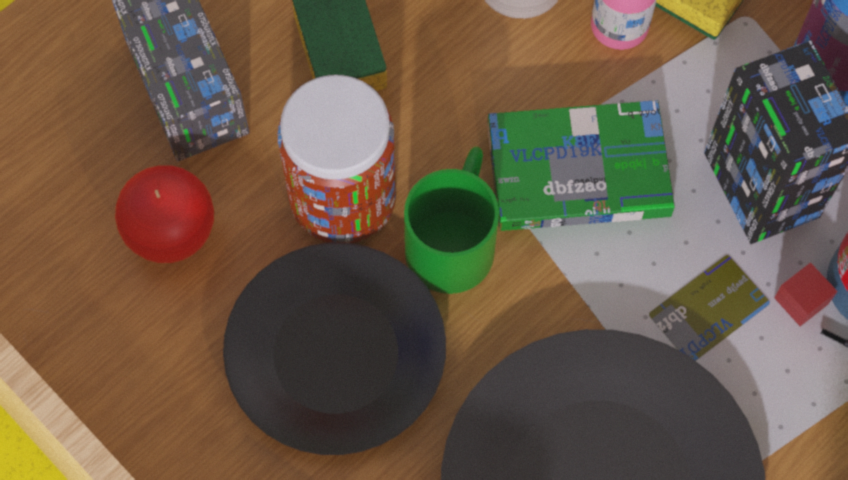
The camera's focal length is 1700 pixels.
[request] What's the distance from my viewpoint to the jar at x=338, y=159? Give it in m. Leave out the unit.
[reply] 1.27
[request] Guess how far the box at x=580, y=165 is from the lens. Give it in m. Leave out the unit.
[reply] 1.40
[request] Say the depth of the spot at pixel x=804, y=126. Give it in m. Leave out the unit.
[reply] 1.26
[request] What's the distance to the spot at pixel x=351, y=125 from the camera position? Give it in m. Leave out the unit.
[reply] 1.28
[request] What depth would a depth sensor at the camera report for the spot at pixel x=263, y=128? Give it in m. Leave out the unit.
[reply] 1.44
[request] How far away does the spot at pixel x=619, y=233 sit from the point where this was shot? Give it in m. Leave out the unit.
[reply] 1.40
[request] What's the distance between the box at x=580, y=165 and the spot at pixel x=719, y=386? Give it in m. Leave out the unit.
[reply] 0.21
[request] depth of the spot at pixel x=484, y=236
Give it in m. Leave out the unit.
[reply] 1.40
